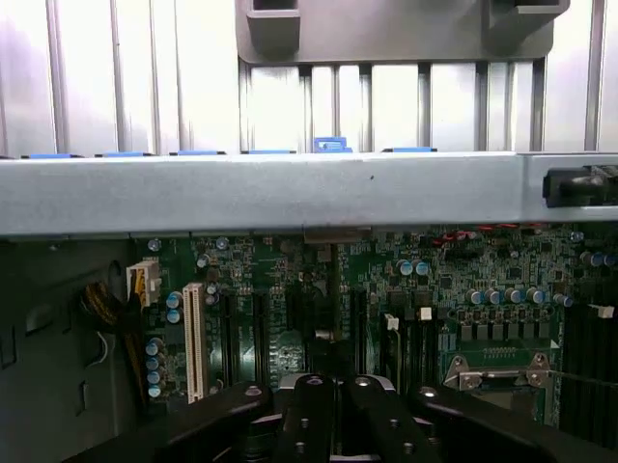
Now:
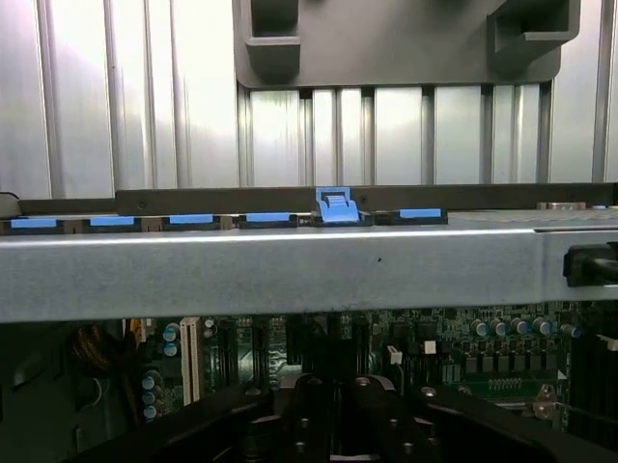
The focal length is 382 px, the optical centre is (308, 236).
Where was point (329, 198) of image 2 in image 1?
[327, 143]
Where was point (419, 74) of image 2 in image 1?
[416, 50]
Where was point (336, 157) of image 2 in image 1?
[335, 133]
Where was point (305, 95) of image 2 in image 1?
[305, 73]
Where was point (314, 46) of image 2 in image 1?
[313, 22]
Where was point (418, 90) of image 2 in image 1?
[415, 67]
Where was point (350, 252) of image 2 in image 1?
[344, 170]
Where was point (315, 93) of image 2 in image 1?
[314, 70]
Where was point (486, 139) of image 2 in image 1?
[480, 115]
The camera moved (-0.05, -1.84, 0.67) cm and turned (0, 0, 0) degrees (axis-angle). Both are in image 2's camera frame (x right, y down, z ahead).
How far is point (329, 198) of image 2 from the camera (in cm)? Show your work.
In image 1: (327, 143)
Lens distortion: small
With the camera's turn undone = (327, 143) rotated by (0, 0, 0) degrees = (327, 143)
Shift in y = 143 - 198 = -55 px
Pixels from centre = 143 - 236 = -93 px
Depth = (focal length * move down - pixels from centre * move ahead) / shift = (382 * (-1.84) - (-93) * 0.67) / (-55) = (-702.88 - (-62.31)) / (-55) = -640.57 / (-55) = 11.6 cm
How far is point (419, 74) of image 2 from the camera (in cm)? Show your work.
In image 1: (416, 50)
Lens distortion: small
With the camera's turn undone = (416, 50) rotated by (0, 0, 0) degrees = (416, 50)
Shift in y = 50 - 74 = -24 px
Pixels from centre = 50 - 236 = -186 px
Depth = (focal length * move down - pixels from centre * move ahead) / shift = (382 * (-1.84) - (-186) * 0.67) / (-24) = (-702.88 - (-124.62)) / (-24) = -578.26 / (-24) = 24.1 cm
